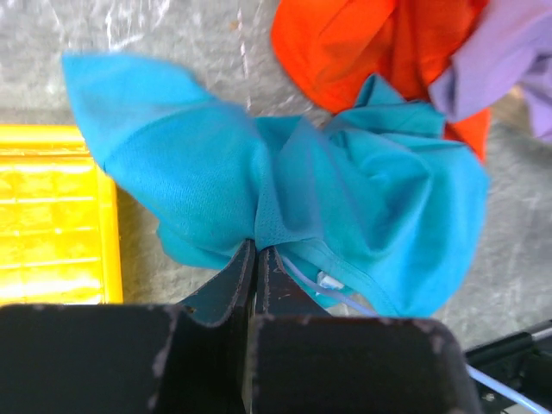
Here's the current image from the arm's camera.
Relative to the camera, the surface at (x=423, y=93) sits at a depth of 326 millimeters.
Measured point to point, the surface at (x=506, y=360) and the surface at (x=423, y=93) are 362 millimeters apart.
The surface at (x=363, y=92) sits 333 millimeters from the camera.
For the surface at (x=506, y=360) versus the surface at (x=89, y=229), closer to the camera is the surface at (x=89, y=229).
